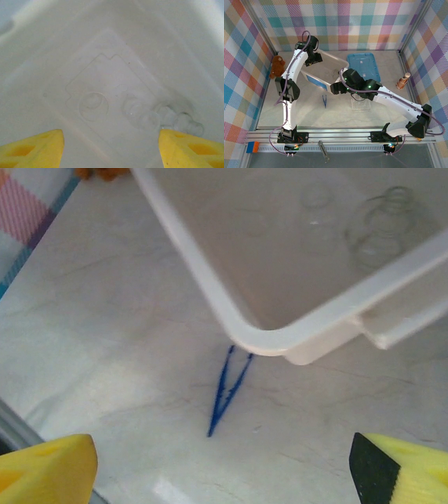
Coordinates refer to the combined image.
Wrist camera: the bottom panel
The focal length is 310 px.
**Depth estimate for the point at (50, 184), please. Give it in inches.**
The depth is 23.0 inches.

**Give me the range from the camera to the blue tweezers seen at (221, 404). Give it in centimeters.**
35.4 centimeters or so.

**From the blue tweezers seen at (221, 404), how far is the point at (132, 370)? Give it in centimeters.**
That's roughly 13.4 centimeters.

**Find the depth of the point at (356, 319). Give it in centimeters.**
Approximately 18.7 centimeters.

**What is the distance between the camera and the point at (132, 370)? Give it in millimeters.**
Maybe 407 millimeters.

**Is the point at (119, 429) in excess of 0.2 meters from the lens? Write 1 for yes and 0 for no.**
1

